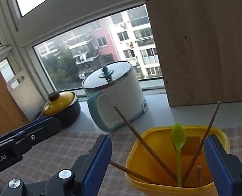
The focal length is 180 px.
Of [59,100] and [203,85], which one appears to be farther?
[59,100]

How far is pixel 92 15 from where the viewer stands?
586 millimetres

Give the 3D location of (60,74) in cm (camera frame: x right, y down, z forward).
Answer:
(-30.8, -11.5, 89.6)

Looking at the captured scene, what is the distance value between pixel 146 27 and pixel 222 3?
0.943 feet

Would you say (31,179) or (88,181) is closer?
(88,181)

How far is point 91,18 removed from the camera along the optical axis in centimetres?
60.3

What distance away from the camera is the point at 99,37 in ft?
2.273

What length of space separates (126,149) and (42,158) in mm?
320

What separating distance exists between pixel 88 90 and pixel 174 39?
28.0 centimetres

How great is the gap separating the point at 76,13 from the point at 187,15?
1.236ft

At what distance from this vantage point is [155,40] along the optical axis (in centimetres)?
48.4

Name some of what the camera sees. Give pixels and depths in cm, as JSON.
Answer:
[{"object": "green spoon", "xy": [178, 148], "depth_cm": 27.8}]

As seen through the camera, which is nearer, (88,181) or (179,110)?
(88,181)

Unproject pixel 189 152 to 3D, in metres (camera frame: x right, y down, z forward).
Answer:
(0.118, 0.099, 0.301)

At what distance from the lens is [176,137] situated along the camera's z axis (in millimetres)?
279

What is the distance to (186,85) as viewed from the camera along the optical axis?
50.3 centimetres

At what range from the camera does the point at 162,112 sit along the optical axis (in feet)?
1.819

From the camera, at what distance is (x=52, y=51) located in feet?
2.722
